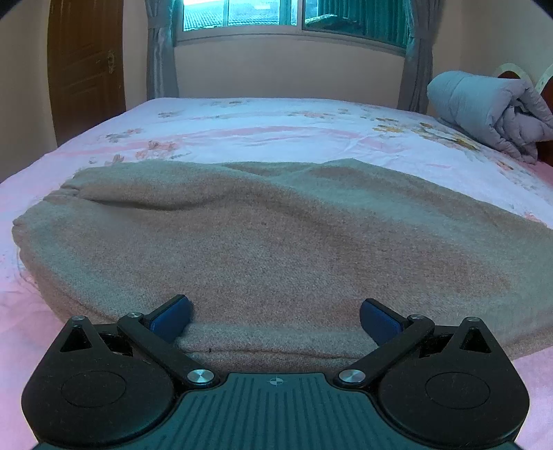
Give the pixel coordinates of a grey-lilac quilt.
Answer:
[490,107]

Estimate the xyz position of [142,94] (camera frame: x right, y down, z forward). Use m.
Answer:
(-0.945, -1.027, 1.417)

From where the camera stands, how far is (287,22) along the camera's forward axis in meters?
1.257

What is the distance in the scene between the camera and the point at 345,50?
4.335 feet

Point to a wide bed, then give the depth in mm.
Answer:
[276, 132], 475 mm

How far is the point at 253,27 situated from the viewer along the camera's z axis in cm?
123.9

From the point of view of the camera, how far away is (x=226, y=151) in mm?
385

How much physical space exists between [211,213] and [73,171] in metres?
0.366

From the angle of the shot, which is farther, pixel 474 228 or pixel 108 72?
pixel 108 72

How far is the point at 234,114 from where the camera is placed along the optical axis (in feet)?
2.189

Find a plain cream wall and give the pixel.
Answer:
[286, 68]

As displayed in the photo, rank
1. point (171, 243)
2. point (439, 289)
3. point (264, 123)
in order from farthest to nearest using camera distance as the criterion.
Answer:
point (264, 123) > point (171, 243) > point (439, 289)

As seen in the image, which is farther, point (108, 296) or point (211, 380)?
point (108, 296)

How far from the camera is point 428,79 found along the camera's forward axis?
4.227 feet

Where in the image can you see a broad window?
(276, 18)

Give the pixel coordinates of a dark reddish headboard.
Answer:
(546, 149)

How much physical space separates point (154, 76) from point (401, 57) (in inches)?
65.05

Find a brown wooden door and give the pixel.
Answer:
[85,68]

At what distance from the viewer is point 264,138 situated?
44.1 centimetres

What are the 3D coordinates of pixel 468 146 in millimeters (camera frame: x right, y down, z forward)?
(602, -299, 610)

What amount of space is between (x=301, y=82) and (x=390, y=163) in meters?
1.415

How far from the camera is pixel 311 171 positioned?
26.3cm

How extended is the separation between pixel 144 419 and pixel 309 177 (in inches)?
9.70
